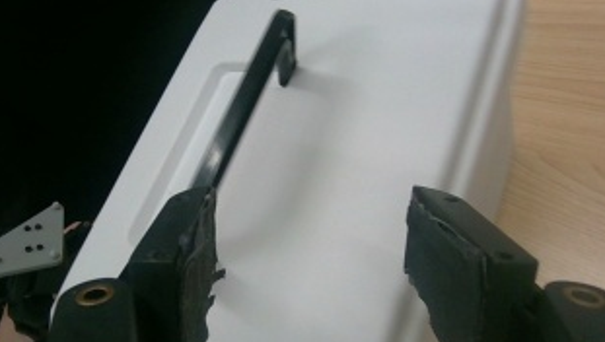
Prompt: Need depth of the white box @ (351,156) from the camera. Tell me briefly.
Response: 17.9 centimeters or so.

Prompt: Which sits closer to the camera, the spot at (559,6) or the spot at (271,212), in this frame? Tell me briefly.
Response: Pretty sure it's the spot at (271,212).

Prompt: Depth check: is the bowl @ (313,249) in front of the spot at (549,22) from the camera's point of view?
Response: I can't spot any bowl.

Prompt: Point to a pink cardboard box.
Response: No pink cardboard box in view, so I can't say.

